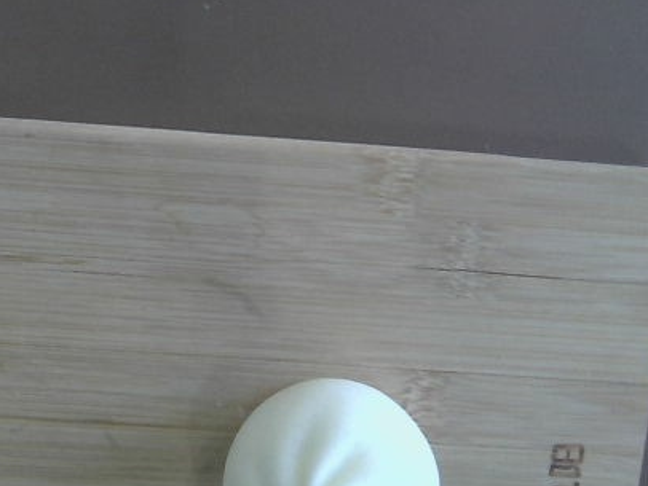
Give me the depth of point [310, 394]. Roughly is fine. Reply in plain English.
20 cm from the camera.

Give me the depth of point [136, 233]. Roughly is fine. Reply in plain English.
20 cm from the camera.

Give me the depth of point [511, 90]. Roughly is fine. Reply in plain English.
23 cm from the camera.

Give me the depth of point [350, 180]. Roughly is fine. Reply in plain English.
21 cm from the camera.

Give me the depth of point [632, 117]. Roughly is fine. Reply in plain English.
23 cm from the camera.

